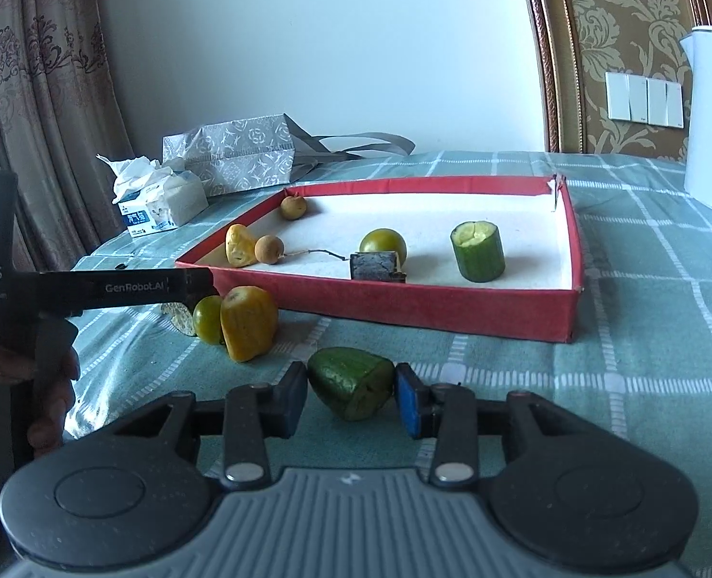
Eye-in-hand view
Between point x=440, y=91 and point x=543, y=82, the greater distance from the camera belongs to point x=440, y=91.
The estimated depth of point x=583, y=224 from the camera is 28.1 centimetres.
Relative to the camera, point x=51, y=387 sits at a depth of 14.3 centimetres.
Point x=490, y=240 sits 21.7 centimetres from the camera.
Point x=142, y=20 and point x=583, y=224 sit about 127.7 centimetres from each other.
